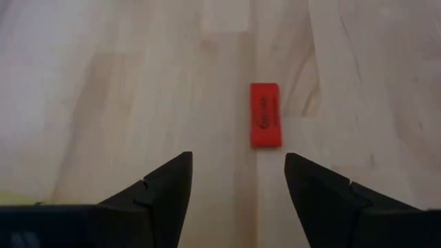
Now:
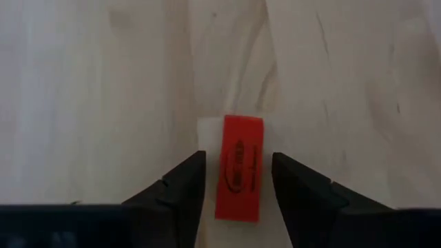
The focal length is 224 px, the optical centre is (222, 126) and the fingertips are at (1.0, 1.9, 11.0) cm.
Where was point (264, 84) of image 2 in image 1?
[309, 97]
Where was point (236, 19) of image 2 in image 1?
[290, 51]
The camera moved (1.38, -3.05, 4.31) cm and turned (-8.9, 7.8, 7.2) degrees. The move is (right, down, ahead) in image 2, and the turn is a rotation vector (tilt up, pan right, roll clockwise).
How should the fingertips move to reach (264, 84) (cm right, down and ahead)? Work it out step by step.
Same point in image 1: (309, 97)
Lens distortion: small
Corrected for the turn = (309, 97) rotated by (8.9, -7.8, -7.2) degrees = (272, 54)
Shift in y = 54 − 84 = -30 px
Pixels from centre = 54 − 126 = -72 px
Depth = (focal length × move down − pixels from centre × move ahead) / shift = (224 × (-3.05) − (-72) × 4.31) / (-30) = (-683.2 − (-310.32)) / (-30) = -372.88 / (-30) = 12.4 cm
Right of the camera = (x − centre x) × depth / focal length = (264 − 222) × 12.4 / 224 = 2.3 cm
Down from the camera = (y − centre y) × depth / focal length = (84 − 126) × 12.4 / 224 = -2.3 cm
Offset = (right, down, depth) − fingertips = (2.3, -2.3, 12.4) − (1.0, 1.9, 11.0) = (1.3, -4.2, 1.4) cm
Between the fingers? no
